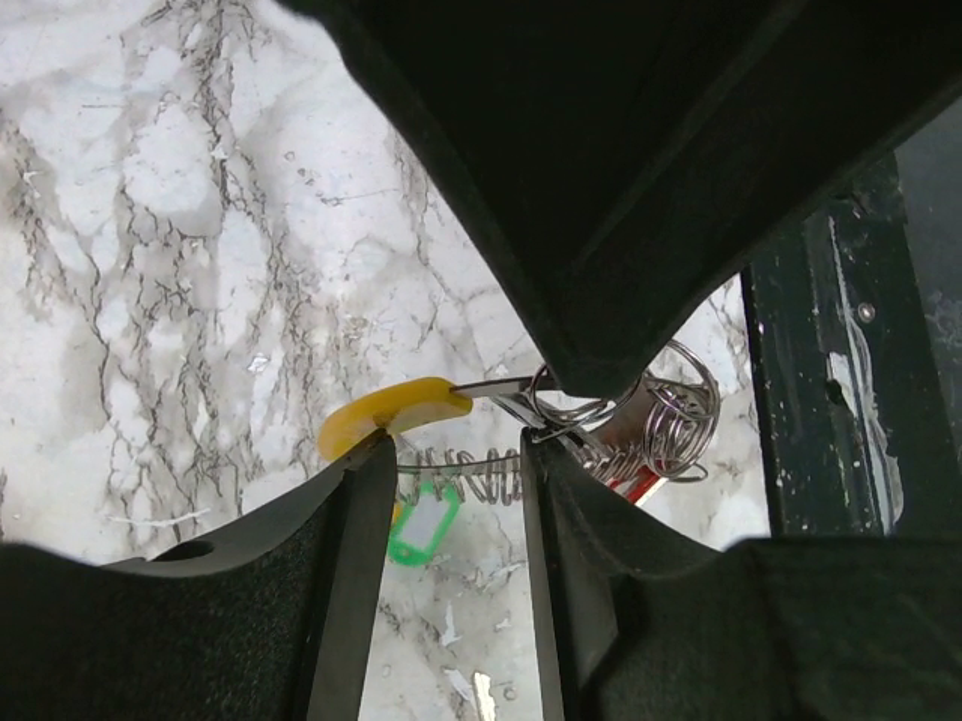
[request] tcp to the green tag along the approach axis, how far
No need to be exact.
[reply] Around 4 centimeters.
